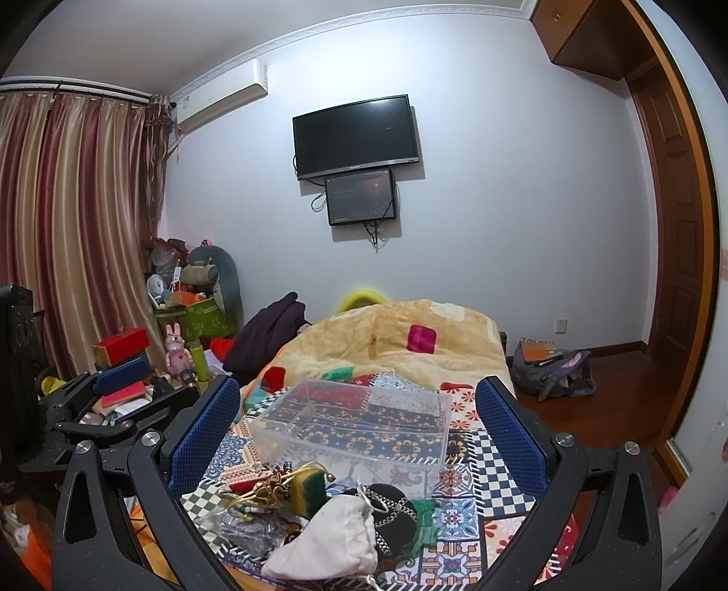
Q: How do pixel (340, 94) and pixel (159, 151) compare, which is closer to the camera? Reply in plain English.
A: Pixel (340, 94), I think.
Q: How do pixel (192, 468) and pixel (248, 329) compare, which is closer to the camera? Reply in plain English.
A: Pixel (192, 468), I think.
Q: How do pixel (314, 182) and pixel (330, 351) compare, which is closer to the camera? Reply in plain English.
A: Pixel (330, 351), I think.
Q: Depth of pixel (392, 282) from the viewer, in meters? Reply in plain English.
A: Maybe 1.68 m.
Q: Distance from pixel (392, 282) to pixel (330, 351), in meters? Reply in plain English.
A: Roughly 0.89 m in a straight line.
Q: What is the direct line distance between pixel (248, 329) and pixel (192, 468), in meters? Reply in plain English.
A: They're about 1.07 m apart.
